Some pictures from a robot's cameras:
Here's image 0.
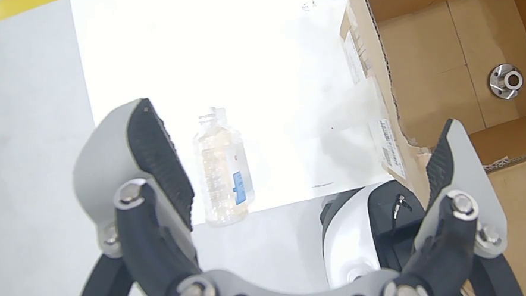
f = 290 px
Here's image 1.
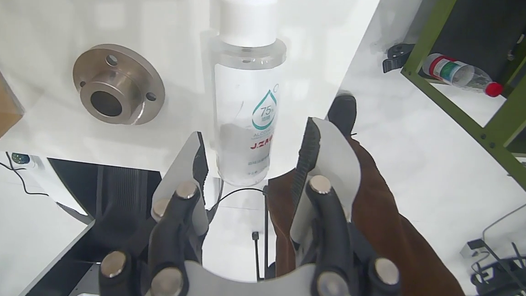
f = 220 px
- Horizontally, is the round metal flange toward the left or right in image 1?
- Left
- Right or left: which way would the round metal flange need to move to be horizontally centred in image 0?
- Left
